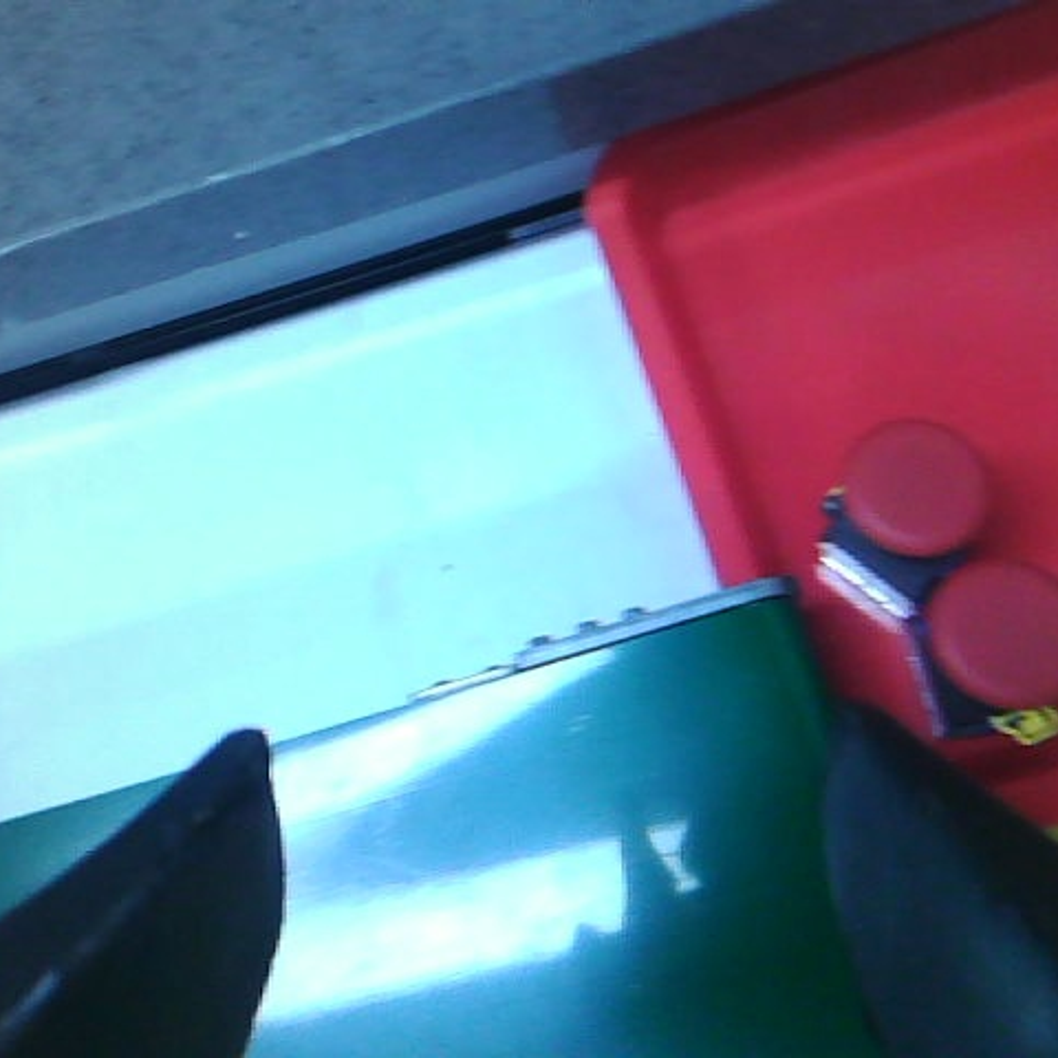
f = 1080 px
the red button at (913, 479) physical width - 3.6 cm
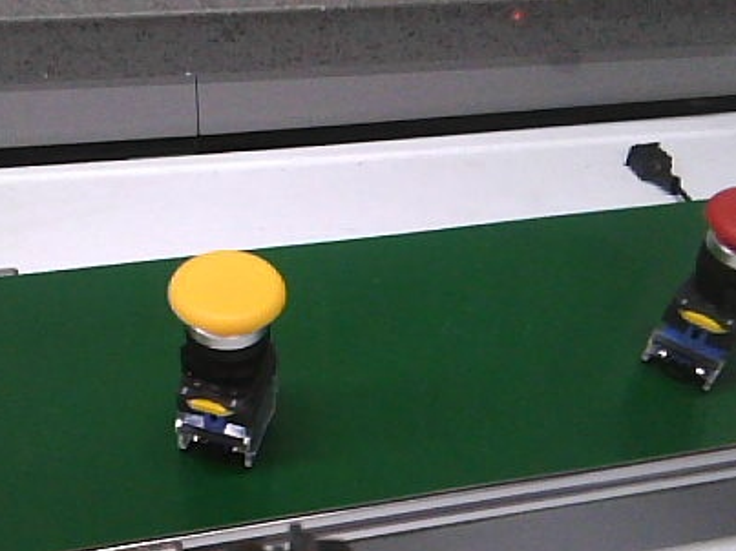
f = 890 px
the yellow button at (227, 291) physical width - 3.8 cm
